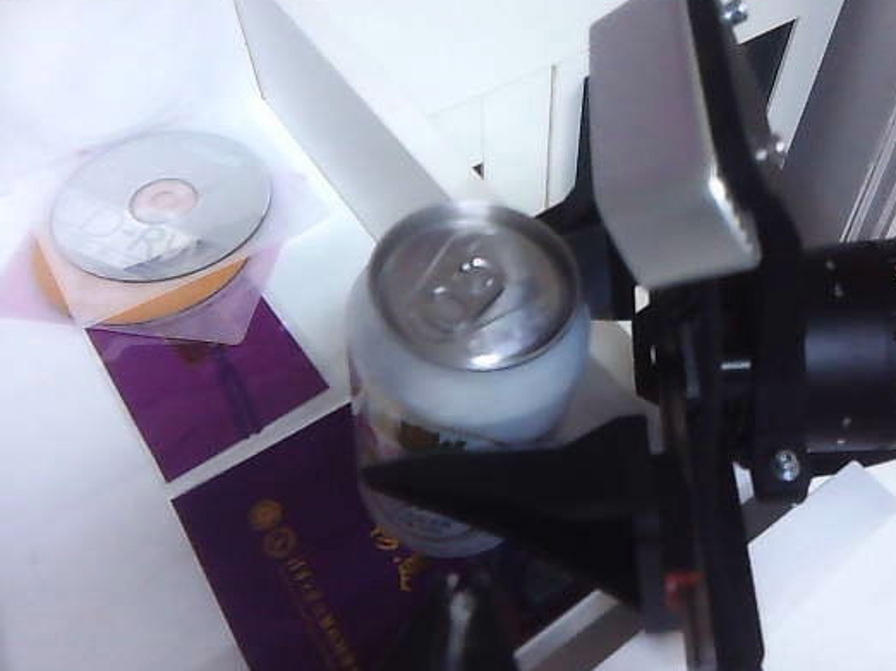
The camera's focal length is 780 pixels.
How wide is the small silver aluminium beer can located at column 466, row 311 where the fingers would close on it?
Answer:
61 mm.
